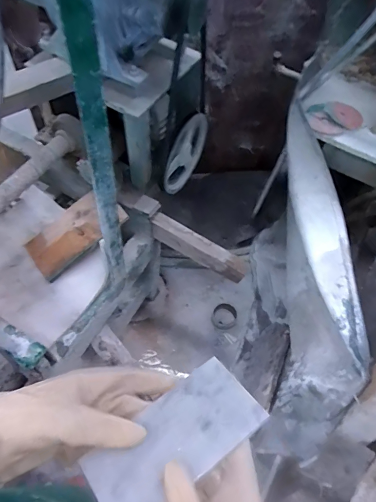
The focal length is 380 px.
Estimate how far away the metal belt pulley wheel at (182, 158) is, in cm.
96.6
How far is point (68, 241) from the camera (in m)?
0.92
